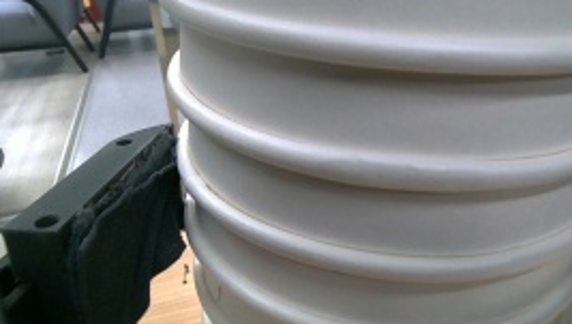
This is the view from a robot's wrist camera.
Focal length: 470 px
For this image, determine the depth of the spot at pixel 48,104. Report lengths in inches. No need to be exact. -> Looking through the camera, the spot at pixel 48,104 is about 101in away.
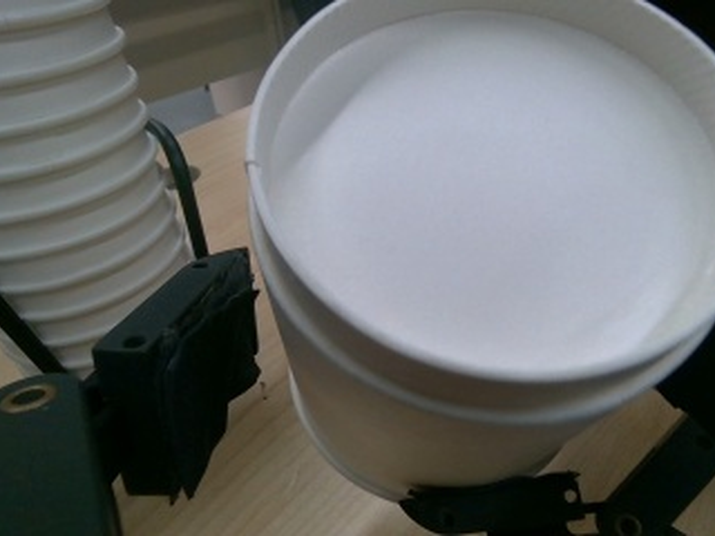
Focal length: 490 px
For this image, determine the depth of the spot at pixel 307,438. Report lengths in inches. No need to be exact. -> Looking through the camera, the spot at pixel 307,438 is about 9in away.
